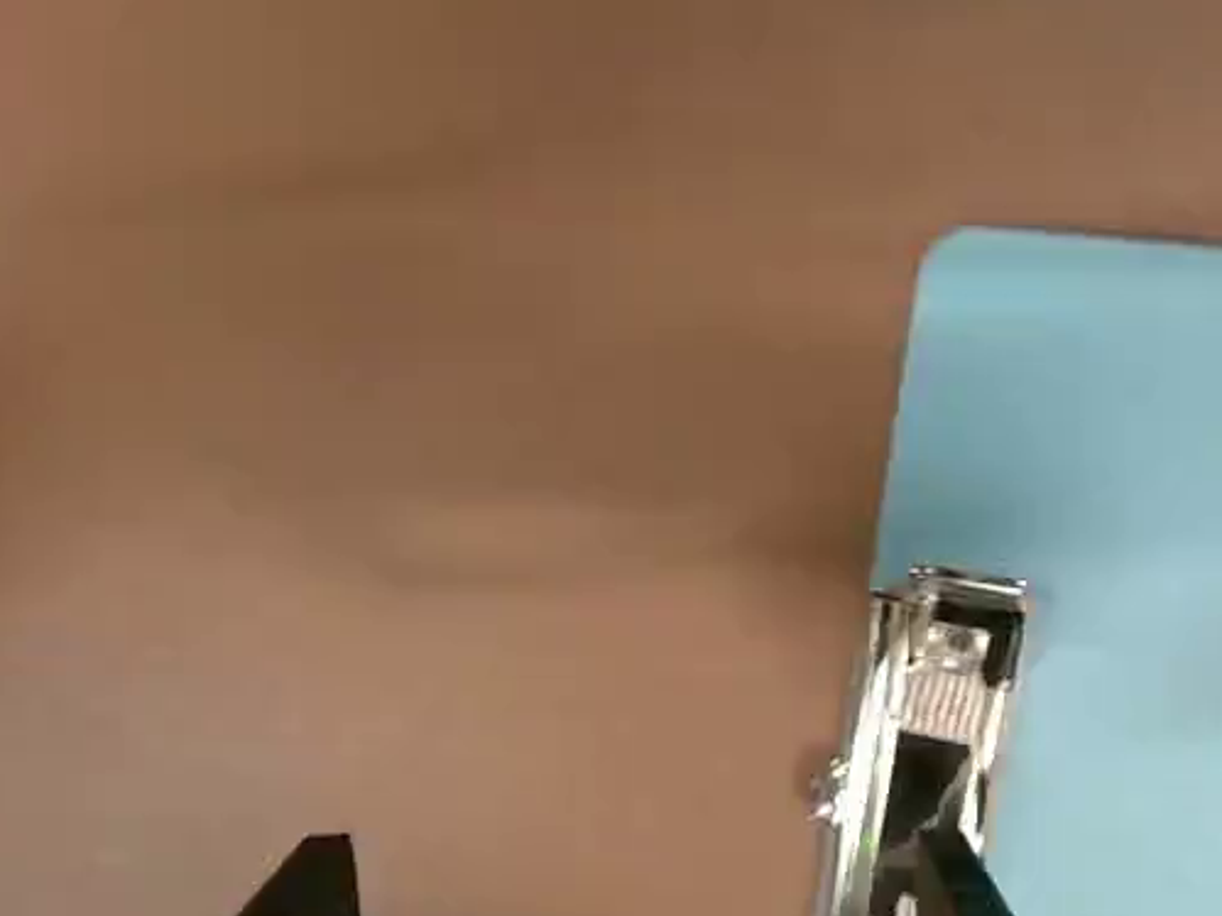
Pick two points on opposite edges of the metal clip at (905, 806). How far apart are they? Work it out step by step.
Real size ≈ 3.4 cm
Endpoints: (817, 789), (985, 823)
Size in pixels = √((985 - 817)² + (823 - 789)²) = 171 px
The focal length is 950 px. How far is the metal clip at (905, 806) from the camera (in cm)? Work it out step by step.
Depth = focal length · real size / size in pixels = 950 · 3.4 / 171 = 18.9 cm
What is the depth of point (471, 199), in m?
0.20
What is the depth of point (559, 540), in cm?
21.1
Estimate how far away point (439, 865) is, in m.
0.23
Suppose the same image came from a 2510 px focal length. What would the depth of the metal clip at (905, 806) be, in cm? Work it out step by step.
Depth = focal length · real size / size in pixels = 2510 · 3.4 / 171 = 49.9 cm
